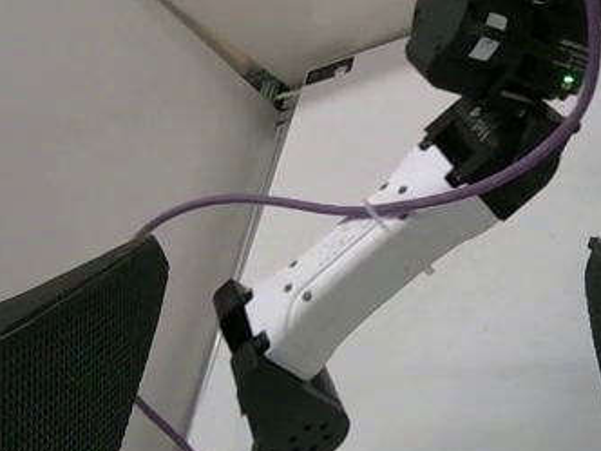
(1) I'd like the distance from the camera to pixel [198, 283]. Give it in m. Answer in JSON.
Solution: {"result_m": 1.167}
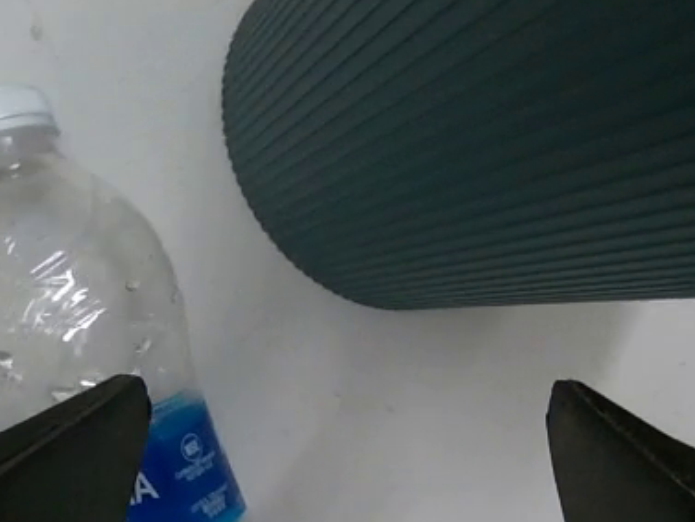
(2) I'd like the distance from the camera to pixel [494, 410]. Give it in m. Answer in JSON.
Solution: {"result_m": 0.349}
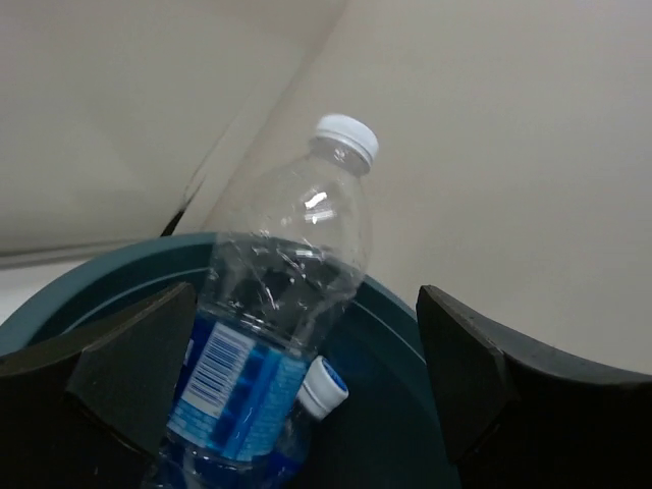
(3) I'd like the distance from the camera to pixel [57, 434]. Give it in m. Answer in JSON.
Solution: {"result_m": 0.074}
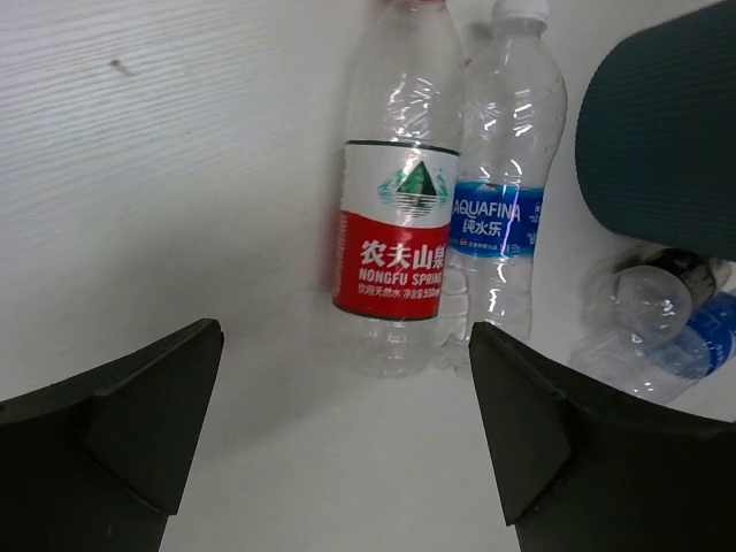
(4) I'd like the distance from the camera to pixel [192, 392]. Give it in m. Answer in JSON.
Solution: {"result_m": 0.127}
